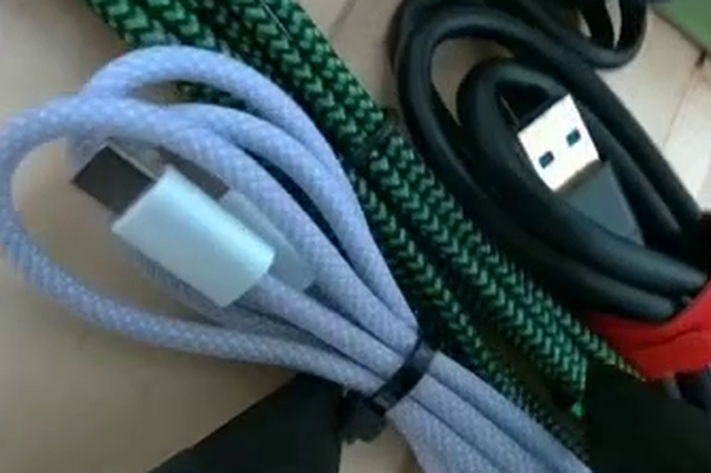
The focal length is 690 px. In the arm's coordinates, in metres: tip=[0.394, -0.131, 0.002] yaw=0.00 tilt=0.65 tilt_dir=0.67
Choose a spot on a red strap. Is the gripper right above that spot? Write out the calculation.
Red strap: at (675, 346)
Spot straight below the gripper: (466, 397)
Error right in the picture ≈ 0.030 m
Error up in the picture ≈ 0.008 m
Picture right, in the arm's axes = (cos(yaw), sin(yaw)) = (cos(0.00), sin(0.00)) = (1.000, 0.000)
Picture up, in the arm's axes = (-sin(yaw), cos(yaw)) = (0.000, 1.000)
Move = error right * picture right + error up * picture up = 0.030 * (1.000, 0.000) + 0.008 * (0.000, 1.000) = (0.030, 0.008) m
Goal = tip + move = (0.394, -0.131) + (0.030, 0.008) = (0.424, -0.123) m
Length of the move = sqrt(0.030^2 + 0.008^2) = 0.031 m
Lined up (within 0.02 m)? 0.031 >= 0.02, so no
